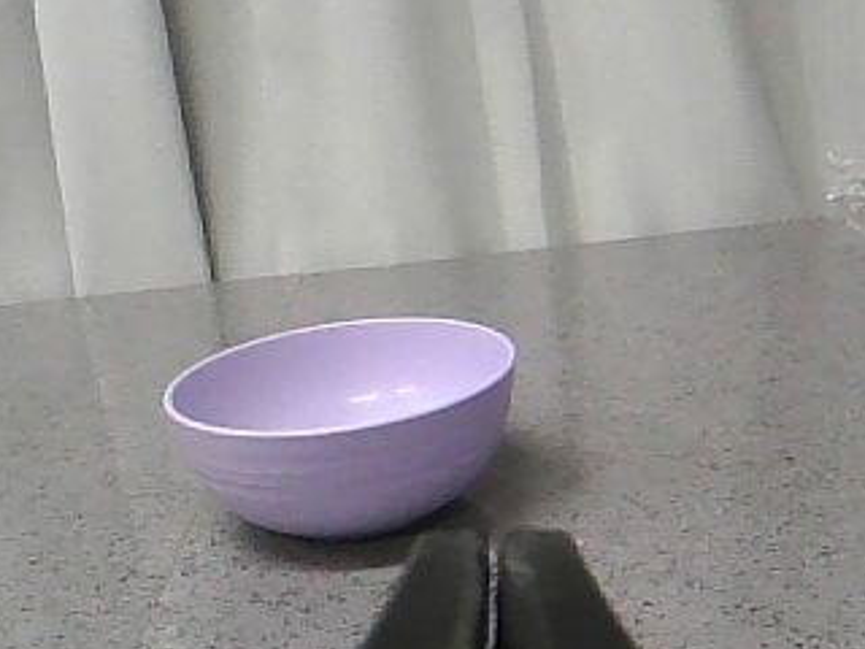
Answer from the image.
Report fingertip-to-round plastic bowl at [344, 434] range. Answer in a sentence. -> The separation between the fingertips and the round plastic bowl at [344, 434] measures 33.2 centimetres.
